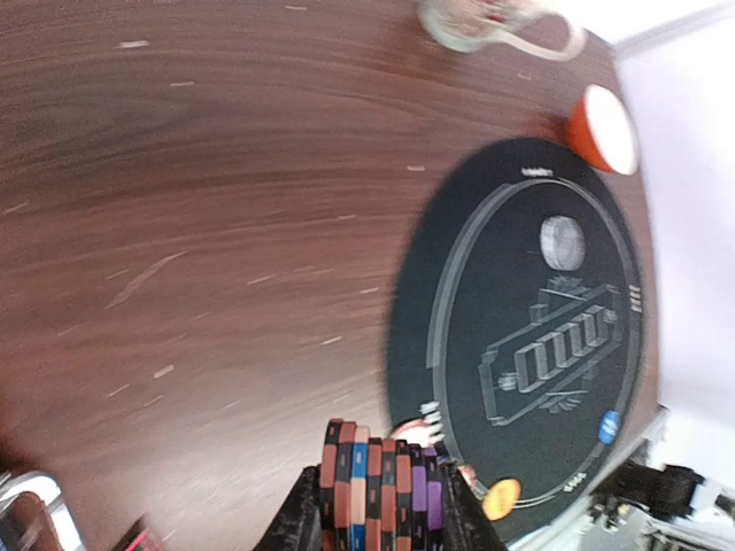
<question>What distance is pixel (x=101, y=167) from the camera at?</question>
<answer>Pixel (x=101, y=167) sits 8.0 inches from the camera.</answer>
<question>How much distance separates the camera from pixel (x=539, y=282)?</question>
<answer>Pixel (x=539, y=282) is at a depth of 15.4 inches.</answer>
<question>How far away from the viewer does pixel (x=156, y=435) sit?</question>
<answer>The distance between the lens and pixel (x=156, y=435) is 8.6 inches.</answer>
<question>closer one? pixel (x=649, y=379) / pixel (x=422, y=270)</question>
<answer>Of pixel (x=649, y=379) and pixel (x=422, y=270), nearest the camera position is pixel (x=422, y=270).</answer>
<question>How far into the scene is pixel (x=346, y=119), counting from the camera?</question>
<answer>The z-distance from the camera to pixel (x=346, y=119) is 11.4 inches.</answer>
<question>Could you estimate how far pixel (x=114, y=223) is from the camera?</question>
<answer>From the lens, pixel (x=114, y=223) is about 8.2 inches away.</answer>
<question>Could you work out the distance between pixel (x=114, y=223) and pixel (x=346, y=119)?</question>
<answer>The distance of pixel (x=114, y=223) from pixel (x=346, y=119) is about 7.5 inches.</answer>
